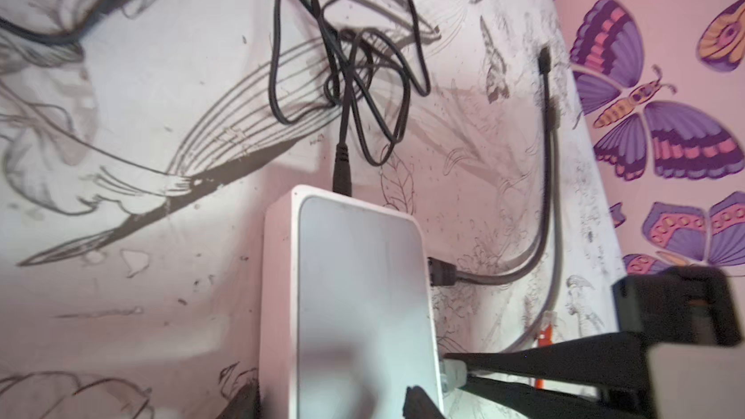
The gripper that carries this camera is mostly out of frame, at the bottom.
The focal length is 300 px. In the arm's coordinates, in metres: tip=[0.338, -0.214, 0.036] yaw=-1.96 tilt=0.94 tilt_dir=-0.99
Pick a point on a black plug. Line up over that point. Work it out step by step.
Black plug: pixel (341, 168)
Spot straight below the gripper: (329, 406)
Gap right in the image: about 0.022 m
Gap up in the image: about 0.090 m
Image right, in the arm's axes = (cos(yaw), sin(yaw)) = (cos(-1.96), sin(-1.96)) = (-0.379, -0.925)
Image up, in the arm's axes = (-sin(yaw), cos(yaw)) = (0.925, -0.379)
Move = gap right * image right + gap up * image up = 0.022 * (-0.379, -0.925) + 0.090 * (0.925, -0.379) = (0.075, -0.054) m
Target = tip + move = (0.338, -0.214) + (0.075, -0.054) = (0.413, -0.268) m
Distance to move = sqrt(0.075^2 + (-0.054)^2) = 0.092 m
Lined up before the move (within 0.02 m)? 0.092 >= 0.02, so no
